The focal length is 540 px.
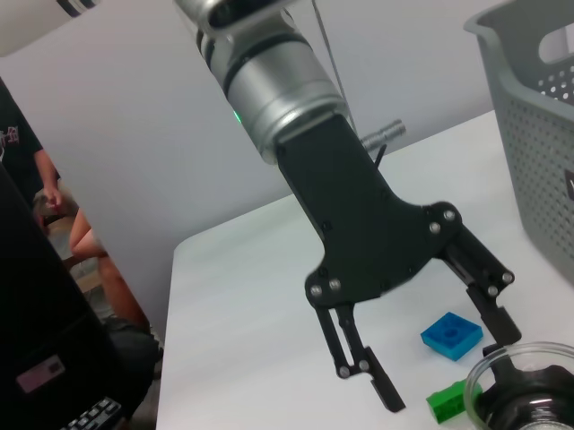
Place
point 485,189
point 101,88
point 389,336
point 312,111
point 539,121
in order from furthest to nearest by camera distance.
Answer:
point 101,88 → point 485,189 → point 389,336 → point 539,121 → point 312,111

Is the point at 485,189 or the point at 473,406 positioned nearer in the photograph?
the point at 473,406

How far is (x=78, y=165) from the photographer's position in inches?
27.86

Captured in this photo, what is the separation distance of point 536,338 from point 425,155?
14.33 inches

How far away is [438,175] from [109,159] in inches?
16.40

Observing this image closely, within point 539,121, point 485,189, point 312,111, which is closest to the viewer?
point 312,111

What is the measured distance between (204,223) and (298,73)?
506 mm

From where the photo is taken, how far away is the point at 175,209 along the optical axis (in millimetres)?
753

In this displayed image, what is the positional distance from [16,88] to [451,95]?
0.564 m

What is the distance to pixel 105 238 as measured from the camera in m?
0.752

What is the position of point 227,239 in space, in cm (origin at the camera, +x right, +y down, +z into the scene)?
(-8.6, 3.0, 71.1)

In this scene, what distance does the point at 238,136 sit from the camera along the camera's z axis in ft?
2.394

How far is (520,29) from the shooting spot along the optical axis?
1.472 feet

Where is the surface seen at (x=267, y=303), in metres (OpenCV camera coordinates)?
(-0.025, 0.087, 0.547)

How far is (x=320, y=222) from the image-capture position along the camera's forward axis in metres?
0.287

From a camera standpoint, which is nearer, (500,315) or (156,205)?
(500,315)

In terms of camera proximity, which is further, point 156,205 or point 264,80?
point 156,205

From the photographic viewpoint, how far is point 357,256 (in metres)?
0.287

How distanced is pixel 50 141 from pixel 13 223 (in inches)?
6.29

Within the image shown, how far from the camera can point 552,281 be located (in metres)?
0.429

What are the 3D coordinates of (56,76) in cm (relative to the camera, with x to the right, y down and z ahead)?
(-28.5, -17.0, 66.1)

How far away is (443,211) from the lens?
28.5cm

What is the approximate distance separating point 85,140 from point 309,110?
1.636 feet
